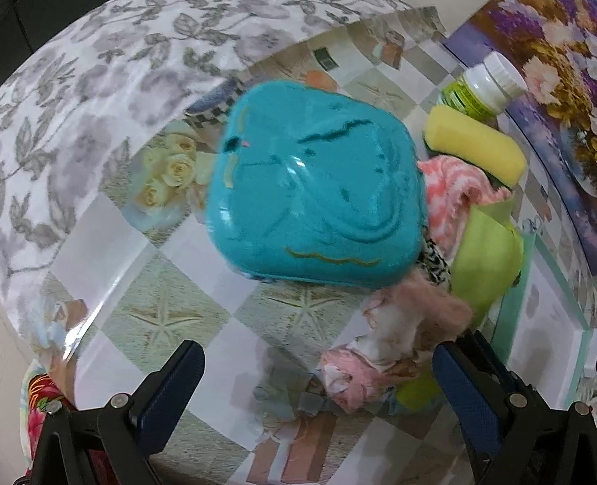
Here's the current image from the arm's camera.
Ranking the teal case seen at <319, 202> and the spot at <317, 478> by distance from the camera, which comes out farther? the spot at <317, 478>
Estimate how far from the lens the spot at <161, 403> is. roughly 67 mm
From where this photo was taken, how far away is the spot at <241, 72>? roughly 170 mm
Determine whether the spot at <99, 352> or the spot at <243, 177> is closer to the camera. the spot at <243, 177>
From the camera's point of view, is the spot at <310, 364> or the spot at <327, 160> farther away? the spot at <310, 364>
